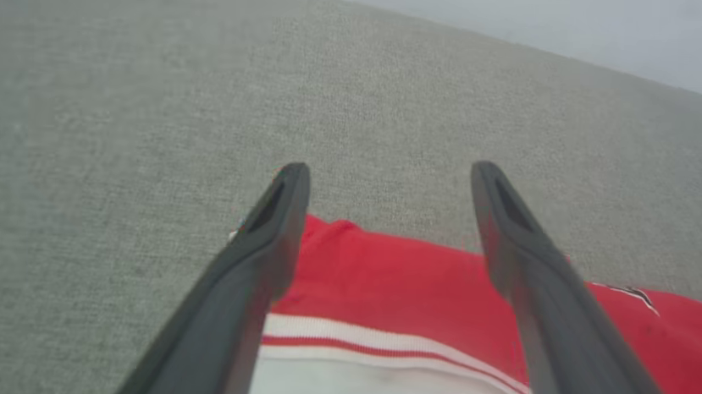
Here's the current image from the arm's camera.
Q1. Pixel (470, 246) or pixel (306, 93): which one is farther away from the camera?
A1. pixel (306, 93)

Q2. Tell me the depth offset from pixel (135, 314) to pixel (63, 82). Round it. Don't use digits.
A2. seven centimetres

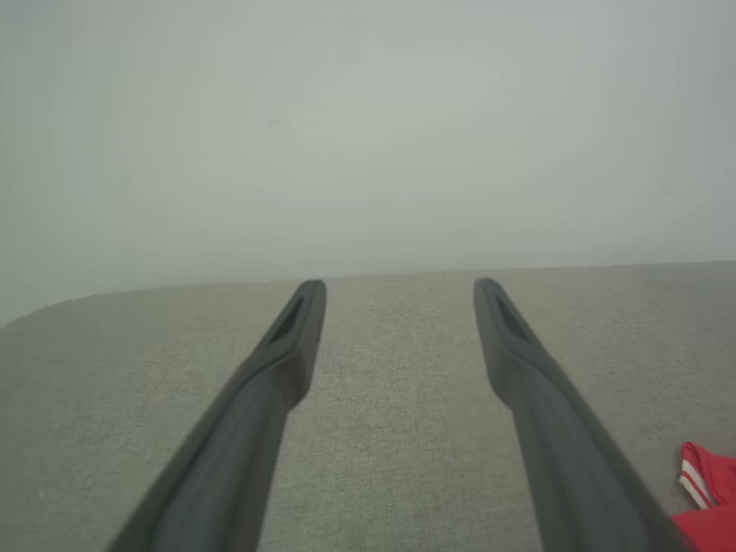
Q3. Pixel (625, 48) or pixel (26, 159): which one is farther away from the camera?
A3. pixel (26, 159)

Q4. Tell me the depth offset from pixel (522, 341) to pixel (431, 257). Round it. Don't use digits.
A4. fifty-six centimetres

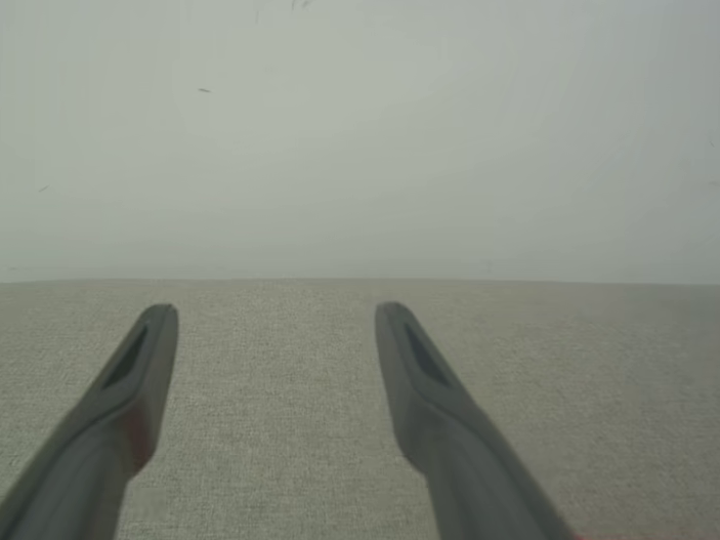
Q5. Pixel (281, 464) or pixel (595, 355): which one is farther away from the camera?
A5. pixel (595, 355)

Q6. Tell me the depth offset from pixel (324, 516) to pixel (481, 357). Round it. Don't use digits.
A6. fourteen centimetres

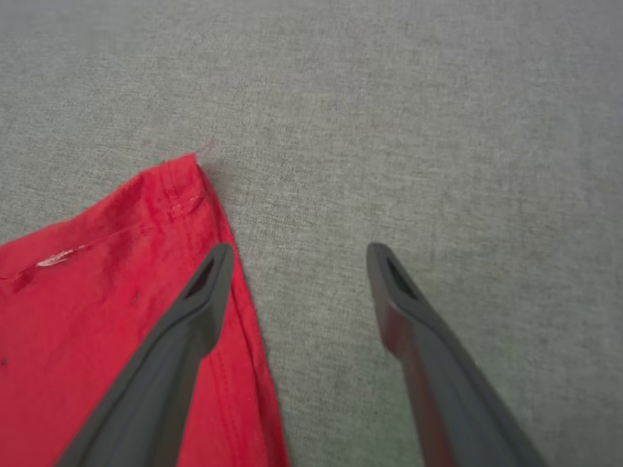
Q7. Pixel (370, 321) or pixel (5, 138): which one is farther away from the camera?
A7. pixel (5, 138)

